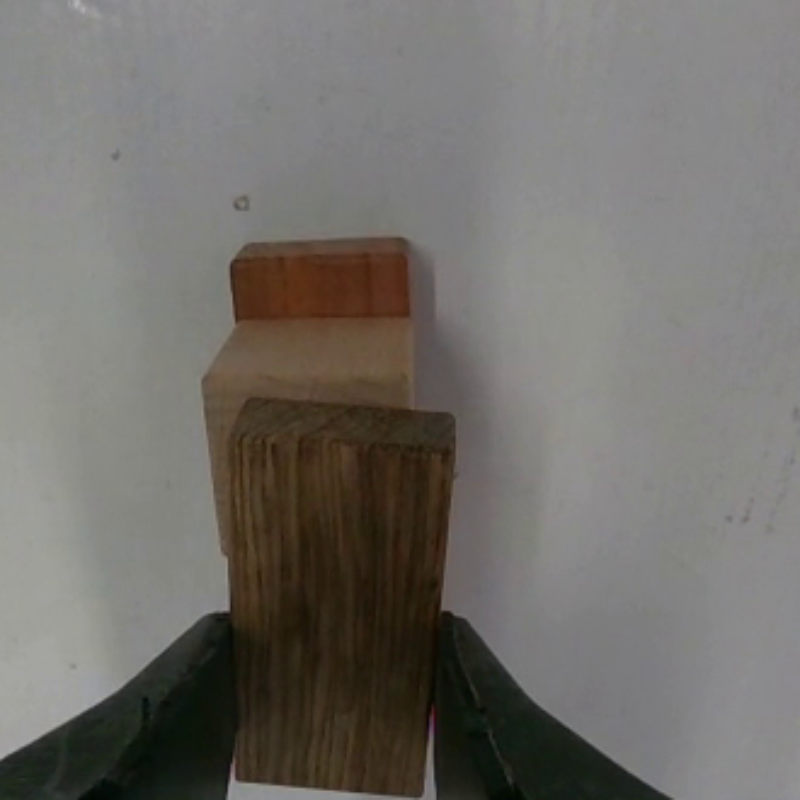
How far must the arm move sideways so the gripper is aligned with the reddish-brown block seen at (321, 280), in meters?
0.003 m to the left
Give me the fingertip distance to the dark brown flat block seen at (340, 590).
a. 0.010 m b. 0.042 m c. 0.020 m
c.
Tell me the distance from the viewpoint to the light tan block seen at (309, 374).
a. 0.135 m b. 0.089 m
a.
What lateral offset do the fingertips have to make up to be aligned with the light tan block seen at (309, 374), in meters?
0.003 m to the left
